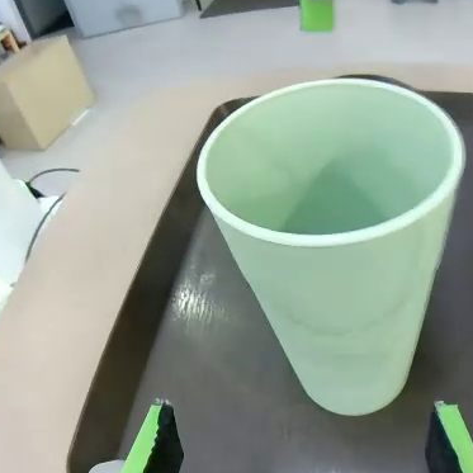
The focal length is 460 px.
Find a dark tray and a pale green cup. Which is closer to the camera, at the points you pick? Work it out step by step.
Dark tray: at (270, 459), depth ≈ 24.4 cm
Pale green cup: at (330, 178), depth ≈ 20.2 cm
Depths: 20.2 < 24.4
Answer: pale green cup
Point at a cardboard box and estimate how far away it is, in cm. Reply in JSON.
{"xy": [36, 91], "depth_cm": 207.9}
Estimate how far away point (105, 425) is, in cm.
25.8
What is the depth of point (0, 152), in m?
2.408
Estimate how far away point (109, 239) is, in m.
0.384
